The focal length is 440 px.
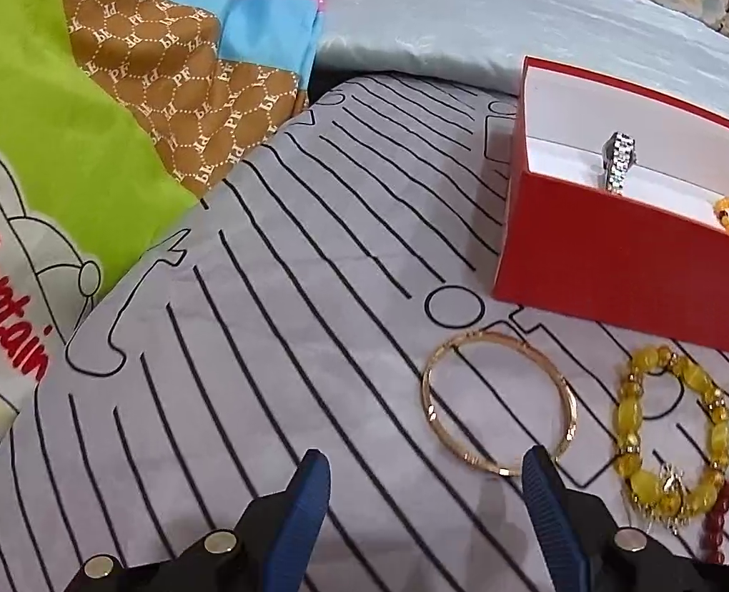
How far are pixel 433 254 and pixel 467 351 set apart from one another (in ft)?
0.189

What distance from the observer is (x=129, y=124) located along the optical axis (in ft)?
0.839

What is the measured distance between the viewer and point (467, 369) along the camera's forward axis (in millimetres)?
164

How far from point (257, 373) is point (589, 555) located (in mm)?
132

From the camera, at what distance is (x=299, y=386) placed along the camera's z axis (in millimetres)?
161

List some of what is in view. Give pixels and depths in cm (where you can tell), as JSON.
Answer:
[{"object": "chunky yellow glass-bead bracelet", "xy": [670, 431]}, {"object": "red round-bead bracelet", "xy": [722, 506]}, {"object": "open red cardboard box", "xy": [674, 276], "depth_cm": 14.5}, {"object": "thin rose-gold bangle", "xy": [499, 401]}, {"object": "silver metal-link wristwatch", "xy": [618, 161], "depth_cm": 24.2}]

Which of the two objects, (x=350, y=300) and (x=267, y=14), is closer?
(x=350, y=300)

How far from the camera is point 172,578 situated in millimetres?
68

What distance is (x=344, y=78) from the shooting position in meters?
0.390

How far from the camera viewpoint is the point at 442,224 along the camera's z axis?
0.223m

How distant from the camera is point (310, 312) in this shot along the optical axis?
0.604ft

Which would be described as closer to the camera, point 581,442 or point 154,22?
point 581,442

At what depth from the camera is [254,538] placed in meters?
0.077

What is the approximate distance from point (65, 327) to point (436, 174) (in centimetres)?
22.5

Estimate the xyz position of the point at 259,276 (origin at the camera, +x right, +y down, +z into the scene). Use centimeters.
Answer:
(-4.8, -1.0, 19.8)

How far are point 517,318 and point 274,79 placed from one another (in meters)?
0.302

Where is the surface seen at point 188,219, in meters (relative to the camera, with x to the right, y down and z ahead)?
(-0.100, -0.044, 0.232)

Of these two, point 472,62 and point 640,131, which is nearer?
point 640,131
